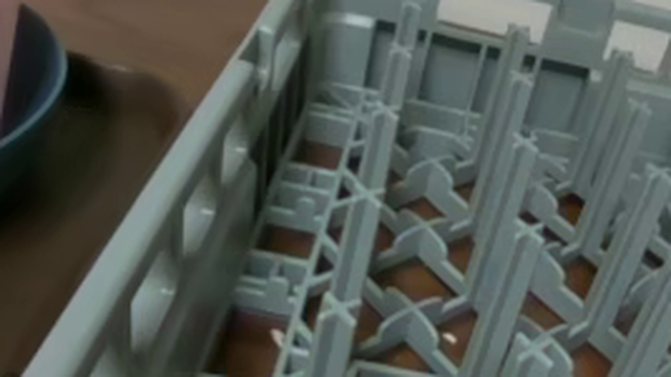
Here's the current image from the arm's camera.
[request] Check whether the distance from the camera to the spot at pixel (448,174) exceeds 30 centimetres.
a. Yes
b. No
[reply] a.
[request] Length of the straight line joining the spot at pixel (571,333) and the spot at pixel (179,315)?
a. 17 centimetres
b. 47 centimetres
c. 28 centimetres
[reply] a.
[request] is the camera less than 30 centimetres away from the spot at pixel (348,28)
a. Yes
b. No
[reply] b.
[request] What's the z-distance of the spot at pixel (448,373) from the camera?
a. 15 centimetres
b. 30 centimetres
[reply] b.
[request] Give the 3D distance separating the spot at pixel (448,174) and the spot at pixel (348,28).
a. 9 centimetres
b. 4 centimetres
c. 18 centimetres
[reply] a.
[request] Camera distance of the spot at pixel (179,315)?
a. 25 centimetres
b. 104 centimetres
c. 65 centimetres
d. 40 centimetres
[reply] a.
